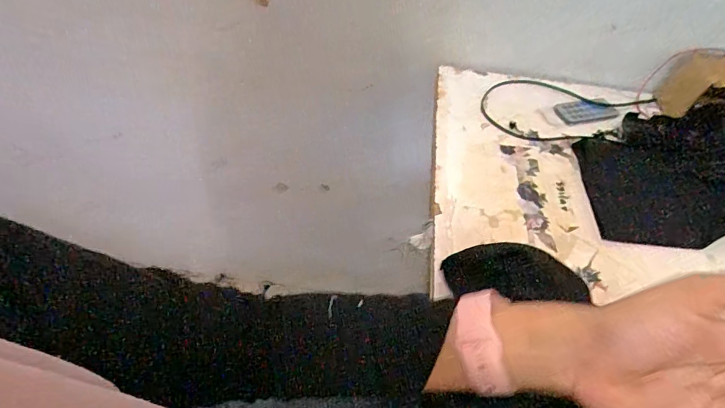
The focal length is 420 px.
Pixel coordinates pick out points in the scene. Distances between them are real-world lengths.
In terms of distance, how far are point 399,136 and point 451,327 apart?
49.6 centimetres

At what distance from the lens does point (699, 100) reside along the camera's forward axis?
1.710 feet

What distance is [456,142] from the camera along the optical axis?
0.520 metres

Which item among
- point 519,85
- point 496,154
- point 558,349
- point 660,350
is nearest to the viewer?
point 660,350

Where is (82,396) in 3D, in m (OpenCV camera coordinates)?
(-0.115, 0.079, 0.173)

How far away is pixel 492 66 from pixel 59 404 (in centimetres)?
60.0

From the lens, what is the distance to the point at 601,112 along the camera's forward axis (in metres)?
0.552

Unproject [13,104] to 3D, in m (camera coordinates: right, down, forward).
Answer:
(-0.319, -0.091, 0.383)

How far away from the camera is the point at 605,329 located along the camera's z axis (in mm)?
214

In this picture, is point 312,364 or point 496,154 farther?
point 496,154

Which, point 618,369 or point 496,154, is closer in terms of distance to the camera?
point 618,369

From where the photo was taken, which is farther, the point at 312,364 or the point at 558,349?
the point at 312,364

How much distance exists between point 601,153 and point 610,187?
0.048m

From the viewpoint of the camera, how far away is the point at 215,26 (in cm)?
34.0

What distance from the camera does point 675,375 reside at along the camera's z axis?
213 millimetres

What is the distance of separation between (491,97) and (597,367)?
42.5cm

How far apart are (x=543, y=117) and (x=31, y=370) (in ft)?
1.853

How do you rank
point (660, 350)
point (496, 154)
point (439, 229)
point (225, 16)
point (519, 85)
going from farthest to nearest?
point (519, 85)
point (496, 154)
point (439, 229)
point (225, 16)
point (660, 350)

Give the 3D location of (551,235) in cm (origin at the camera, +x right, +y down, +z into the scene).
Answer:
(19.8, 3.3, 43.9)

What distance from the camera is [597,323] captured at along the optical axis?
21.7cm

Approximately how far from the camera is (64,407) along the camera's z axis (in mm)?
164

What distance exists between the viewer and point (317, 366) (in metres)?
0.324

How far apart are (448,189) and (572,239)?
138mm
